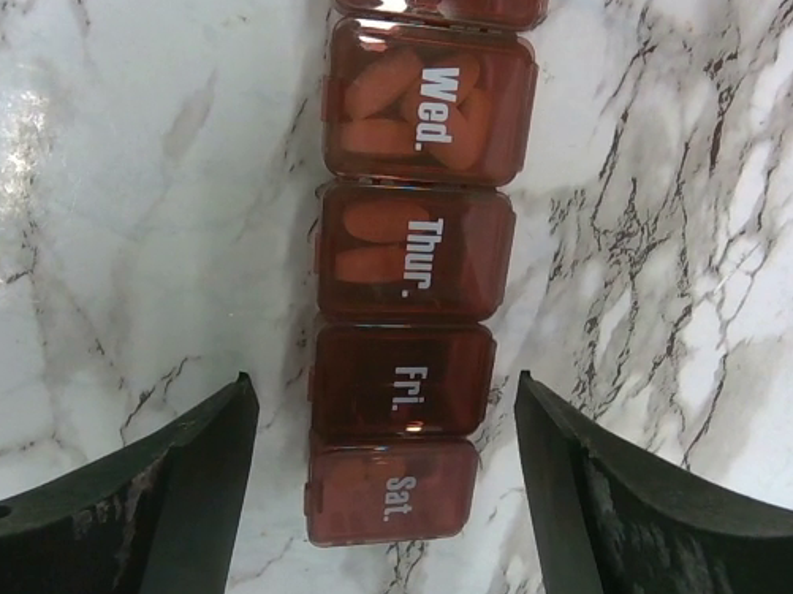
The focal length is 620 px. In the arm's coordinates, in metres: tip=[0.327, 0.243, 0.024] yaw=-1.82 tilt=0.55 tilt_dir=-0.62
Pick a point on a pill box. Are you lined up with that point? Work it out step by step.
Pill box: pixel (426, 105)
Going straight down, the gripper lands at: (382, 397)
Error right in the picture ≈ 0.007 m
Error up in the picture ≈ 0.067 m
Picture right, in the arm's axes = (cos(yaw), sin(yaw)) = (cos(-1.82), sin(-1.82)) = (-0.247, -0.969)
Picture up, in the arm's axes = (-sin(yaw), cos(yaw)) = (0.969, -0.247)
Move = error right × picture right + error up × picture up = 0.007 × (-0.247, -0.969) + 0.067 × (0.969, -0.247) = (0.063, -0.023) m
Target = tip + move = (0.327, 0.243) + (0.063, -0.023) = (0.390, 0.220) m
Distance to move = √(0.063² + (-0.023)²) = 0.067 m
Lined up (within 0.02 m)? 0.067 ≥ 0.02, so no
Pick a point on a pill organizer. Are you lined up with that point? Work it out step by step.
Pill organizer: pixel (374, 493)
Going straight down, the gripper lands at: (382, 397)
Error right in the picture ≈ -0.005 m
Error up in the picture ≈ -0.018 m
Picture right, in the arm's axes = (cos(yaw), sin(yaw)) = (cos(-1.82), sin(-1.82)) = (-0.247, -0.969)
Picture up, in the arm's axes = (-sin(yaw), cos(yaw)) = (0.969, -0.247)
Move = error right × picture right + error up × picture up = -0.005 × (-0.247, -0.969) + (-0.018) × (0.969, -0.247) = (-0.016, 0.009) m
Target = tip + move = (0.327, 0.243) + (-0.016, 0.009) = (0.311, 0.252) m
Distance to move = √((-0.016)² + 0.009²) = 0.018 m
Lined up (within 0.02 m)? 0.018 < 0.02, so yes
